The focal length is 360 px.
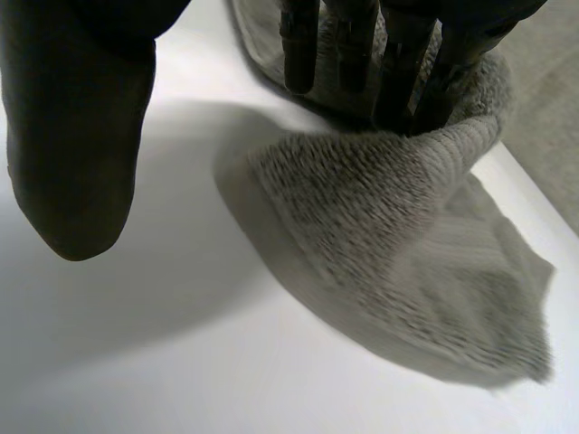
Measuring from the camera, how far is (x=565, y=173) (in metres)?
0.59

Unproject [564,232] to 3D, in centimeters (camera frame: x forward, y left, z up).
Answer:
(55.3, -43.5, -2.9)

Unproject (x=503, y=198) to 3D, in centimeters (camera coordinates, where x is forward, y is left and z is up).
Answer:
(45.3, -27.8, 2.0)

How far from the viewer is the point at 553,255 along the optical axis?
0.45 meters

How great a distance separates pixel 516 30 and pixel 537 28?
3.1cm

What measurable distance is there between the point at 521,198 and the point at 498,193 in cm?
9.1

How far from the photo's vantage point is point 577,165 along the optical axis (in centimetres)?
57.7

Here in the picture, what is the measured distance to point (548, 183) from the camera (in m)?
0.61

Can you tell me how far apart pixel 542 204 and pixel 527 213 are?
112 millimetres

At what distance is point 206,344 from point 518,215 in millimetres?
454

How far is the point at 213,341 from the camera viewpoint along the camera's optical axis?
0.15 m

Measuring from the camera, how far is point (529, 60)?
1.986ft

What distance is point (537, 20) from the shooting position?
59.2cm

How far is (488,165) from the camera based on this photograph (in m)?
0.50

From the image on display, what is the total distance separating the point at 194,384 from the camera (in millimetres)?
141

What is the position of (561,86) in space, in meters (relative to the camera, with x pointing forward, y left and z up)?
(0.581, -0.452, 0.210)
